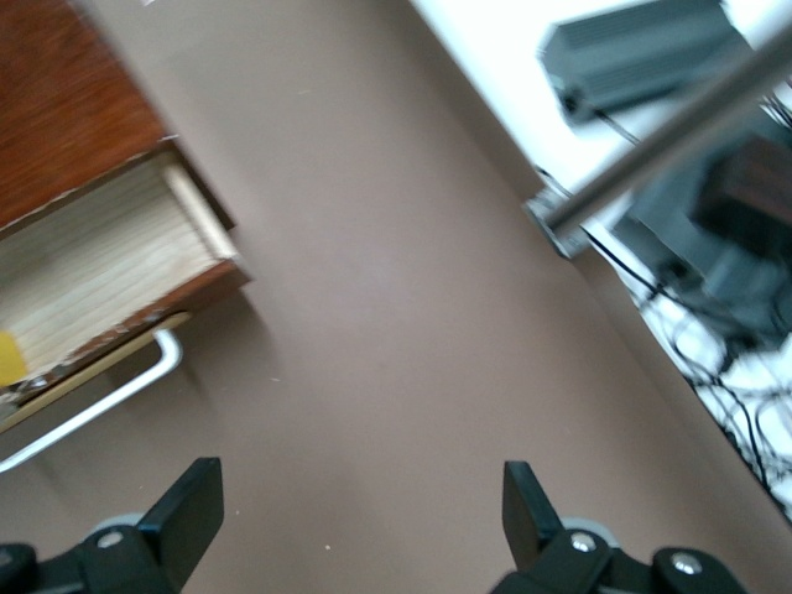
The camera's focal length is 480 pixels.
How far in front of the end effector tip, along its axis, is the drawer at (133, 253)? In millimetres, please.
270 millimetres from the fingertips.

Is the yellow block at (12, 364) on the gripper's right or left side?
Should be left.

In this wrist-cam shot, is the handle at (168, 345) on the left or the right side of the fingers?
My answer: left.

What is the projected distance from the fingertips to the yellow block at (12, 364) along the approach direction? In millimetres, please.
About 226 millimetres.

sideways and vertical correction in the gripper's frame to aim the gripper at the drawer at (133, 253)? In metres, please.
Go 0.222 metres left and 0.070 metres up.

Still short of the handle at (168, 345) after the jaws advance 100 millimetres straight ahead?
Yes.

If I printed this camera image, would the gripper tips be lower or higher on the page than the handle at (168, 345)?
In the camera image, the gripper tips appear lower than the handle at (168, 345).

